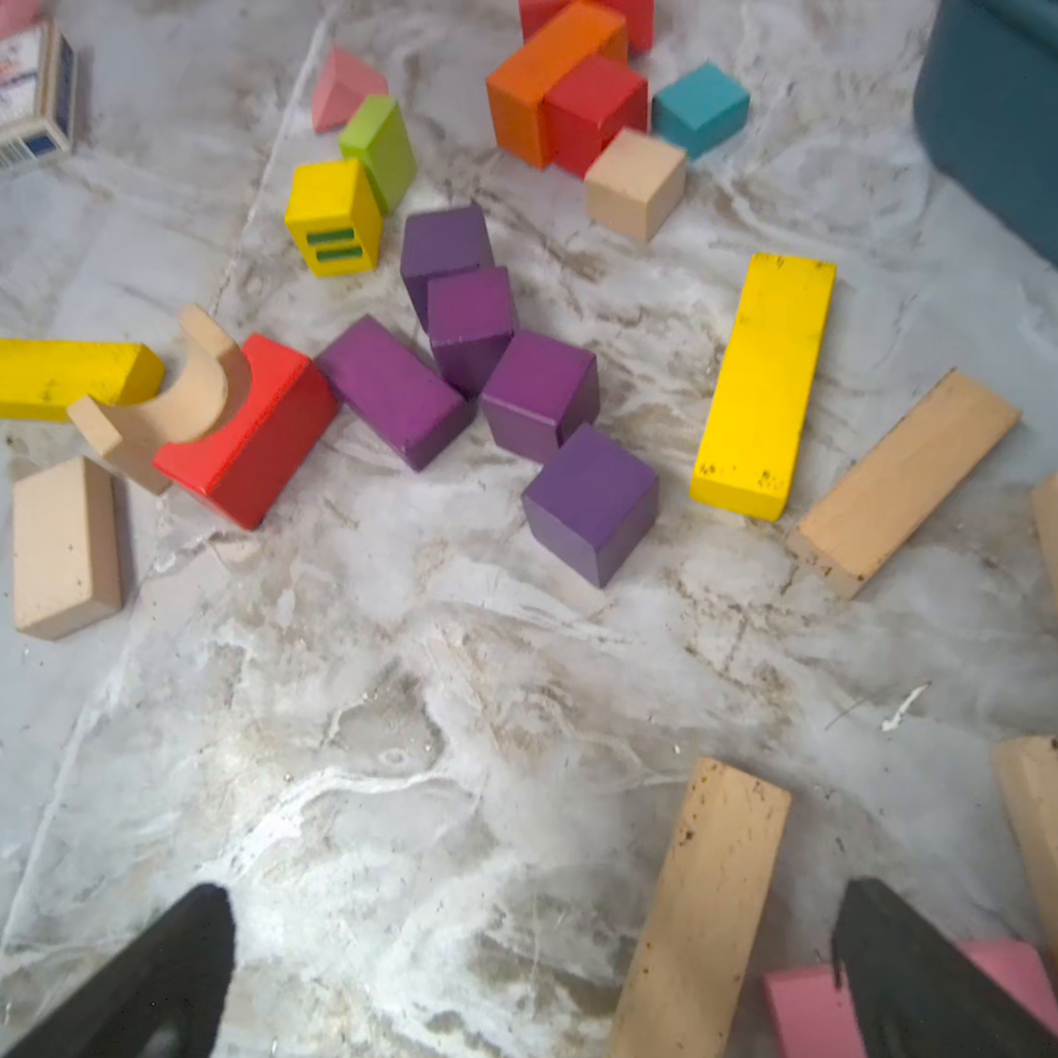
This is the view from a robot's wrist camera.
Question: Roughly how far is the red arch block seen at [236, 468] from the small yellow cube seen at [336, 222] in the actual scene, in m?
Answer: ~0.104 m

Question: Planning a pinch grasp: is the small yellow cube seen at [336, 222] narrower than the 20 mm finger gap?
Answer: no

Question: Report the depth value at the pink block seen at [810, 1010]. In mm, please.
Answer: ~143 mm

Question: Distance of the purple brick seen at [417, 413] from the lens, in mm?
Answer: ~221 mm

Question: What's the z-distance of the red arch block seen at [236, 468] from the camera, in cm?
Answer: ~21.3 cm

